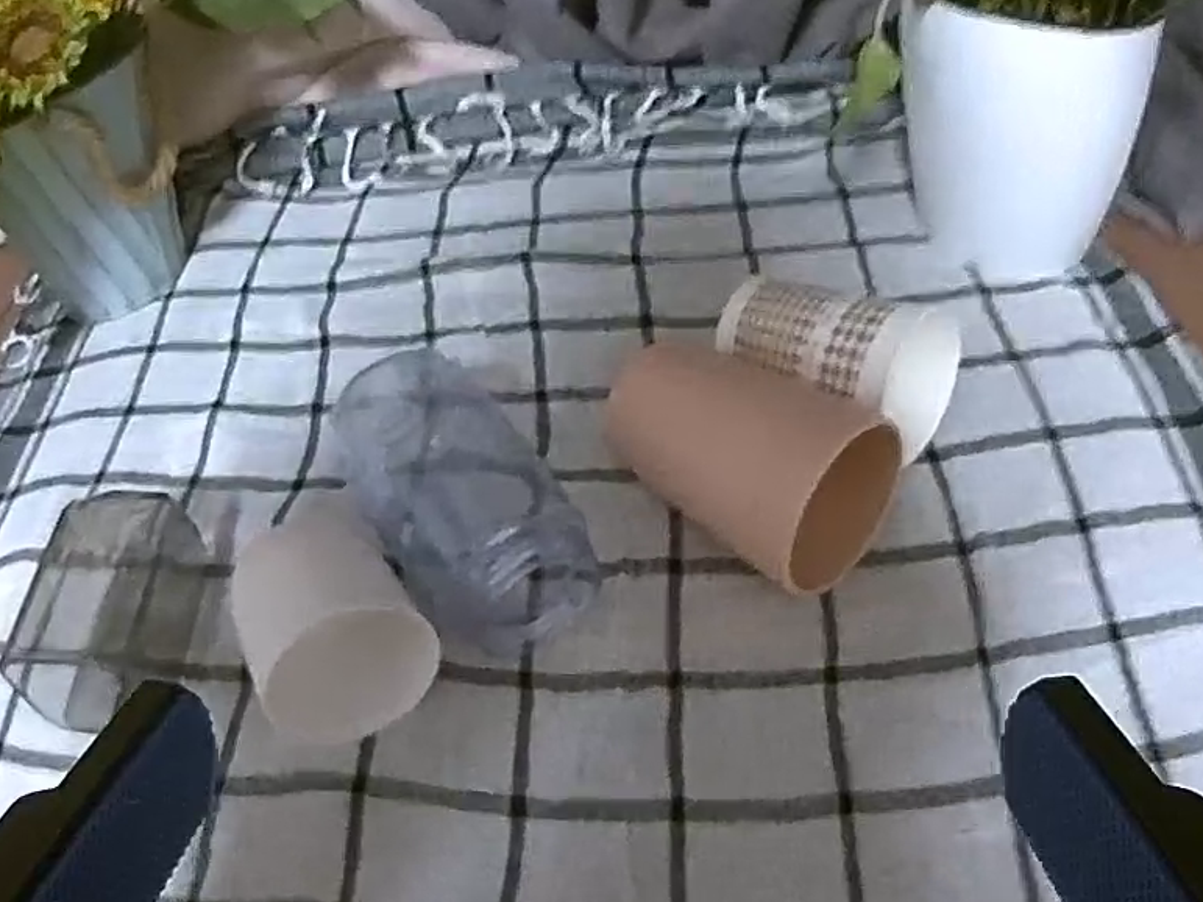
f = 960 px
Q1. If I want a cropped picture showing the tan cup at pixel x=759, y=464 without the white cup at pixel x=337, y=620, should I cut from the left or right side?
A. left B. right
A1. A

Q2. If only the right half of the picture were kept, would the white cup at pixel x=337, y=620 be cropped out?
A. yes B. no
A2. A

